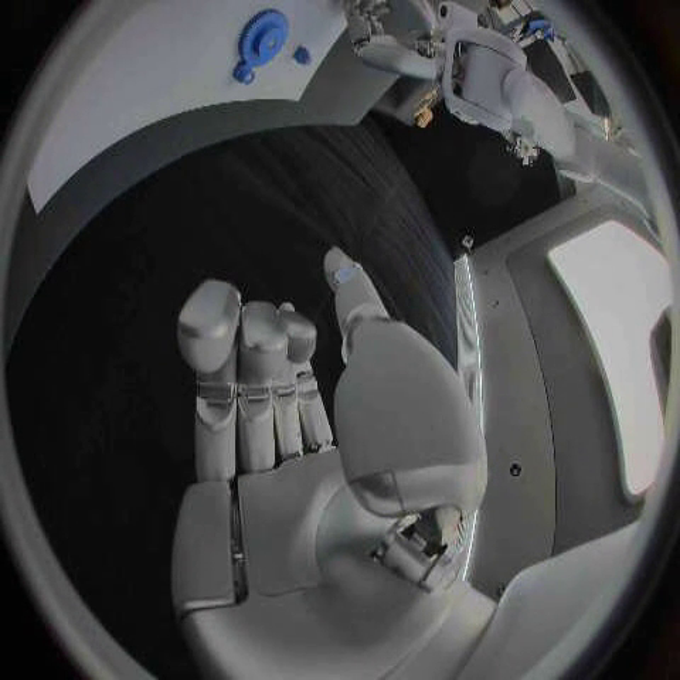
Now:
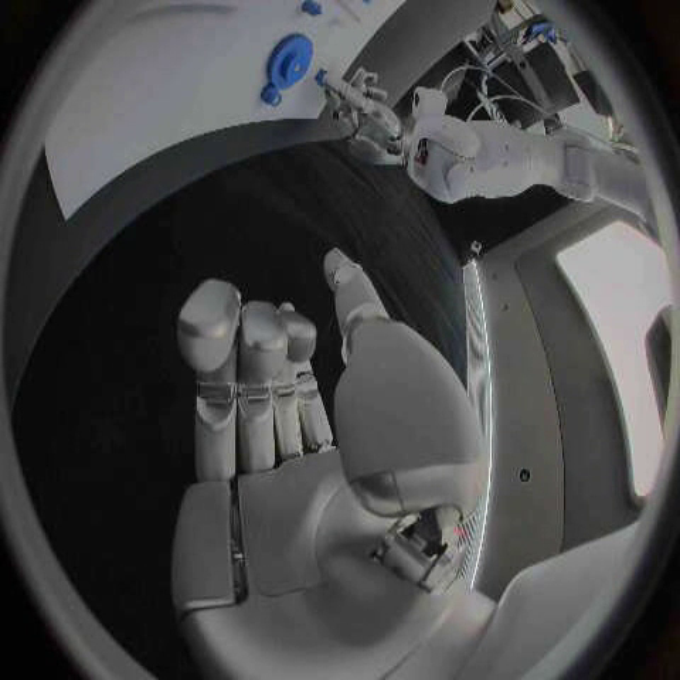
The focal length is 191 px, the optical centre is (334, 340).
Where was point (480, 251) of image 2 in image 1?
[472, 247]
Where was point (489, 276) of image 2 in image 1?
[480, 272]
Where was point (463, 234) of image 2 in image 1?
[455, 229]
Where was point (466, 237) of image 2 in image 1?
[458, 231]
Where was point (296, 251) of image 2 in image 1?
[282, 242]
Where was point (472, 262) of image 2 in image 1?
[463, 257]
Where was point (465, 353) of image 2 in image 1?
[456, 348]
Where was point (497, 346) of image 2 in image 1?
[488, 342]
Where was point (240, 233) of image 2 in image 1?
[223, 223]
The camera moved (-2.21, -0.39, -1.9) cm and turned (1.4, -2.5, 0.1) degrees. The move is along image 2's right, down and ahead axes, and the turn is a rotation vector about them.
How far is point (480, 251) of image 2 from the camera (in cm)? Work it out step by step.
In image 1: (472, 247)
Lens distortion: too large to triangulate
Depth by eye ≈ 220.7 cm
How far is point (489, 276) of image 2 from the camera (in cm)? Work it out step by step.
In image 1: (480, 272)
Lens distortion: too large to triangulate
Depth by eye ≈ 194.2 cm
